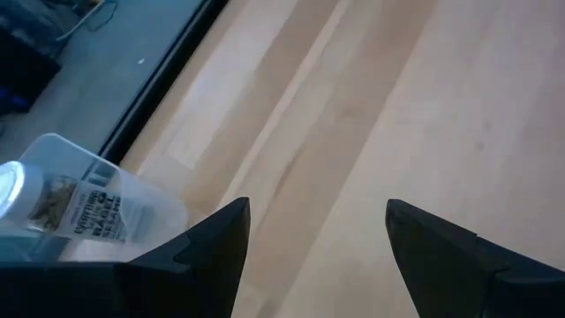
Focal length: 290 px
Sideways, where's the white-lidded spice jar compared to the fingertips? In centimeters, please. Just the number. Count left as positive.
17.3

Ignoring left-right and up-down, how far ahead of the fingers along the approach axis is the white-lidded spice jar? In centimeters, please. Just the number.
8.3

